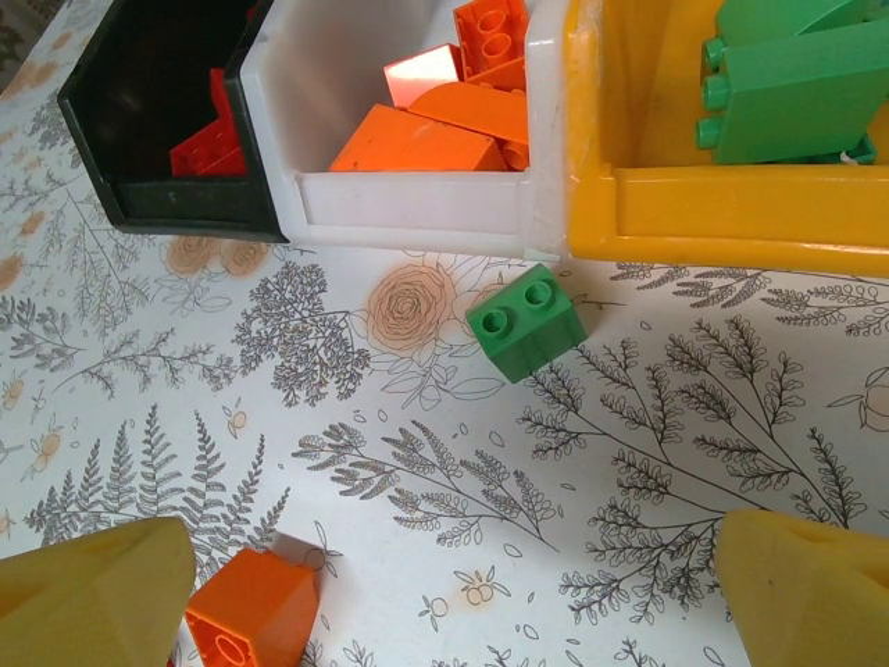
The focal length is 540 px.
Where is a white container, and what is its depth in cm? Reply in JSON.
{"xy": [313, 79], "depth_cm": 21.6}
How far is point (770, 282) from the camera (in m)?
0.17
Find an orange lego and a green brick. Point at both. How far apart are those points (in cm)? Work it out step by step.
Orange lego: at (252, 617), depth ≈ 17.3 cm
Green brick: at (525, 325), depth ≈ 17.1 cm
Gap in the image plane ≈ 12.8 cm
Depth gap = 17.3 - 17.1 = 0.2 cm
Straight-line distance = sqrt(gap in the image plane^2 + depth gap^2) = sqrt(12.8^2 + 0.2^2) = 12.8 cm
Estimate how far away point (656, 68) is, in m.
0.22
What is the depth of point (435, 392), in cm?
20.7
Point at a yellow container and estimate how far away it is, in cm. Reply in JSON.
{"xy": [649, 200], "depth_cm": 15.6}
